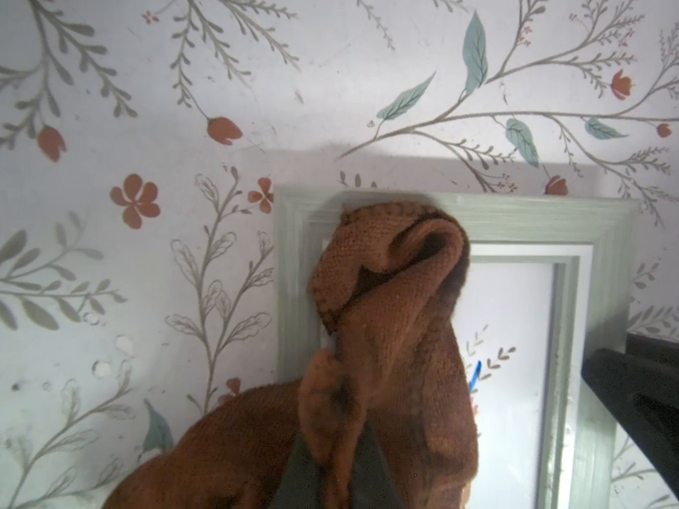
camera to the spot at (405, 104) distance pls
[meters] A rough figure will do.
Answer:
About 0.11 meters from the camera.
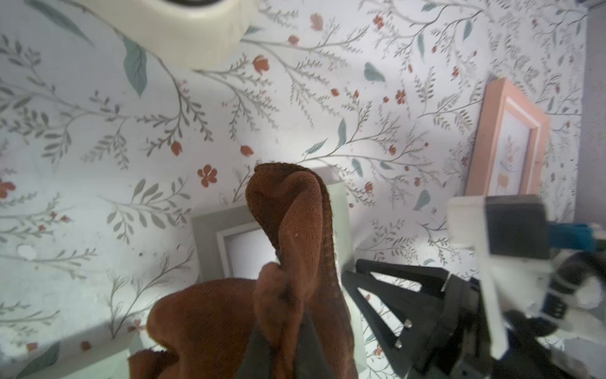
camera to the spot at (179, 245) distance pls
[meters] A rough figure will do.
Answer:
About 0.18 meters from the camera.
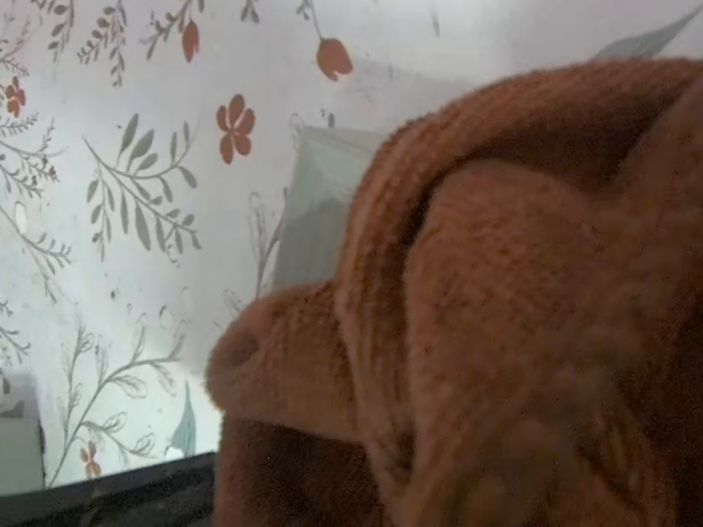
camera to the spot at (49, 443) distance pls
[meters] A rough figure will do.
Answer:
About 0.25 meters from the camera.
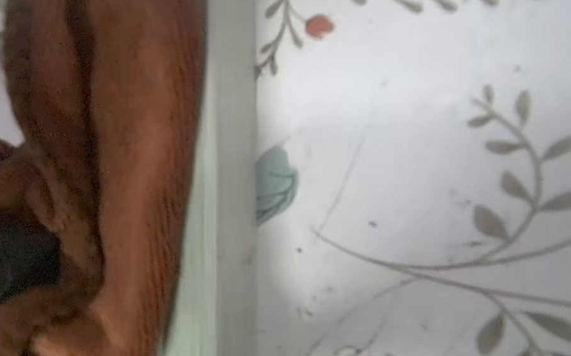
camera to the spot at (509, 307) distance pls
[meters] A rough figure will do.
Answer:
About 0.09 meters from the camera.
